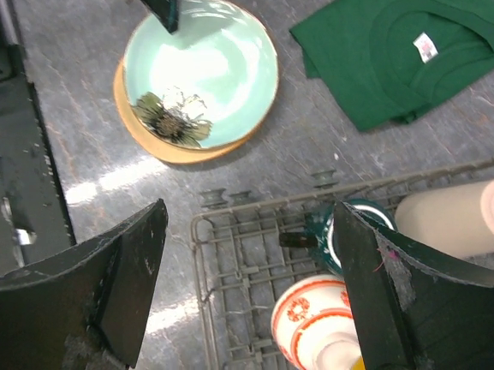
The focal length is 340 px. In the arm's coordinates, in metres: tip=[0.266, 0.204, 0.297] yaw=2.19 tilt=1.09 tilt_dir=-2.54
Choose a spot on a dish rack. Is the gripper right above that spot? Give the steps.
Dish rack: pixel (242, 269)
Going straight down, the gripper lands at: (244, 231)
Offset right in the picture: about -0.003 m
Offset up in the picture: about -0.046 m
Picture right, in the arm's axes = (cos(yaw), sin(yaw)) = (cos(2.19), sin(2.19)) = (-0.580, 0.814)
Picture up, in the arm's axes = (-sin(yaw), cos(yaw)) = (-0.814, -0.580)
Move = offset right * picture right + offset up * picture up = -0.003 * (-0.580, 0.814) + (-0.046) * (-0.814, -0.580) = (0.039, 0.024) m
Target = tip + move = (0.266, 0.204) + (0.039, 0.024) = (0.305, 0.228) m
Distance to move = sqrt(0.039^2 + 0.024^2) = 0.046 m
Lined up (within 0.02 m)? 0.046 >= 0.02, so no
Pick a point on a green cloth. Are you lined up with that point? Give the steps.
Green cloth: pixel (356, 40)
Going straight down, the gripper lands at: (244, 231)
Offset right in the picture: about 0.152 m
Offset up in the picture: about 0.251 m
Picture right, in the arm's axes = (cos(yaw), sin(yaw)) = (cos(2.19), sin(2.19)) = (-0.580, 0.814)
Picture up, in the arm's axes = (-sin(yaw), cos(yaw)) = (-0.814, -0.580)
Move = offset right * picture right + offset up * picture up = 0.152 * (-0.580, 0.814) + 0.251 * (-0.814, -0.580) = (-0.292, -0.022) m
Target = tip + move = (0.266, 0.204) + (-0.292, -0.022) = (-0.026, 0.182) m
Distance to move = sqrt((-0.292)^2 + (-0.022)^2) = 0.293 m
Lined up (within 0.02 m)? 0.293 >= 0.02, so no
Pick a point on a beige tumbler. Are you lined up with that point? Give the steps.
Beige tumbler: pixel (467, 220)
Going straight down, the gripper lands at: (244, 231)
Offset right in the picture: about 0.207 m
Offset up in the picture: about 0.004 m
Picture right, in the arm's axes = (cos(yaw), sin(yaw)) = (cos(2.19), sin(2.19)) = (-0.580, 0.814)
Picture up, in the arm's axes = (-sin(yaw), cos(yaw)) = (-0.814, -0.580)
Move = offset right * picture right + offset up * picture up = 0.207 * (-0.580, 0.814) + 0.004 * (-0.814, -0.580) = (-0.123, 0.166) m
Target = tip + move = (0.266, 0.204) + (-0.123, 0.166) = (0.143, 0.370) m
Distance to move = sqrt((-0.123)^2 + 0.166^2) = 0.207 m
Lined up (within 0.02 m)? 0.207 >= 0.02, so no
